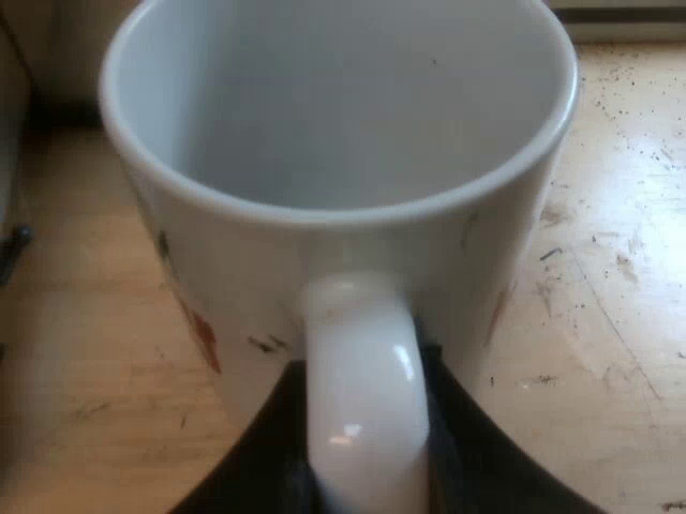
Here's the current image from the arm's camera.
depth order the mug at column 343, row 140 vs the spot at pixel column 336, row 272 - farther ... mug at column 343, row 140
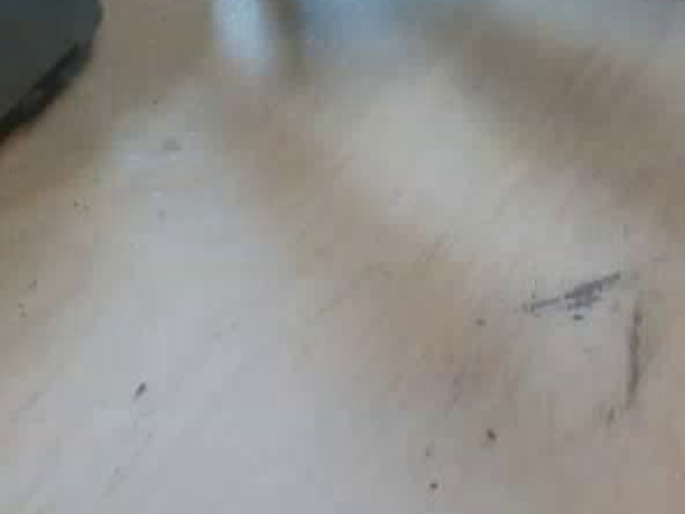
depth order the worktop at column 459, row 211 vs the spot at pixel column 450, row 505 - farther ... worktop at column 459, row 211
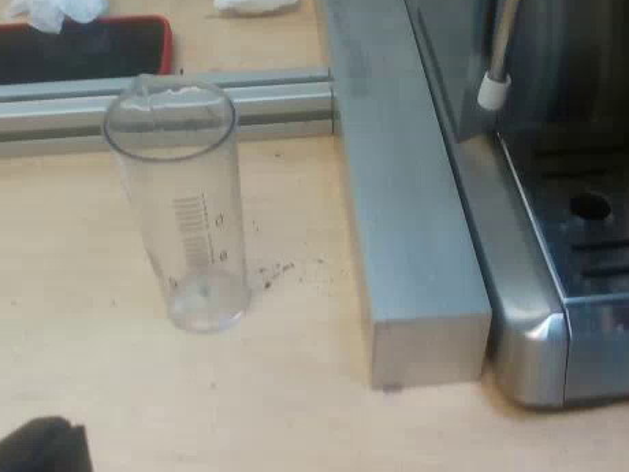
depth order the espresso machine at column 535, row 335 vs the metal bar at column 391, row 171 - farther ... metal bar
